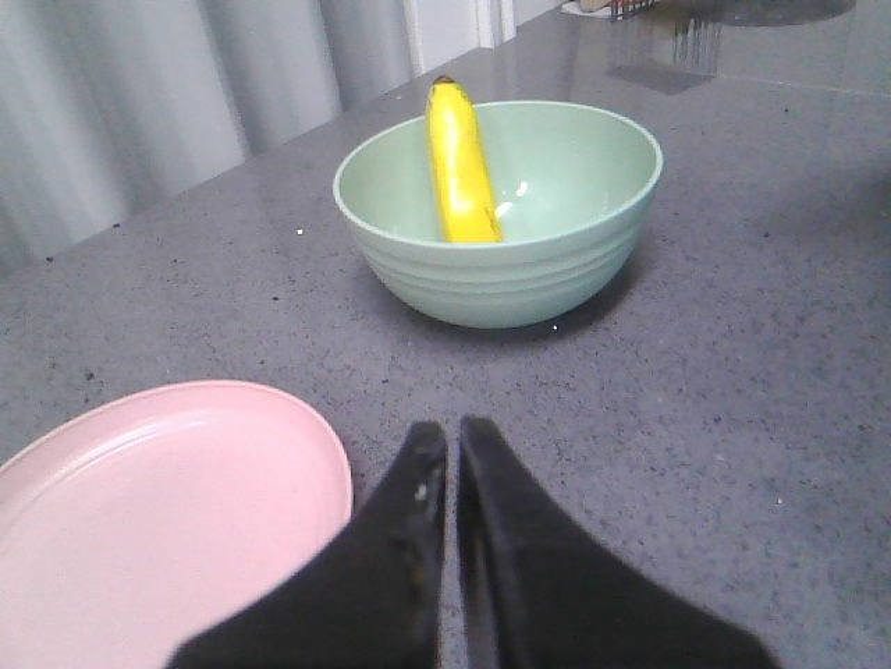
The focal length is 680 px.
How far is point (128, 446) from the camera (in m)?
0.38
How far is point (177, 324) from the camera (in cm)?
47.4
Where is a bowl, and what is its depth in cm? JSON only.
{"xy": [574, 167], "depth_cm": 48.2}
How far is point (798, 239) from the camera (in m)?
0.49
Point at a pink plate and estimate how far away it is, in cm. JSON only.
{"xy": [159, 512], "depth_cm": 34.0}
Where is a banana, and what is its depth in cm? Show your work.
Position in the image: (465, 198)
Edge pixels: (432, 166), (483, 156)
Apparent size = √((483 − 432)² + (166 − 156)²) = 52 px
True size ≈ 3.5 cm
Distance = focal length × true size ÷ apparent size = 680 × 3.5 ÷ 52 = 45.8 cm
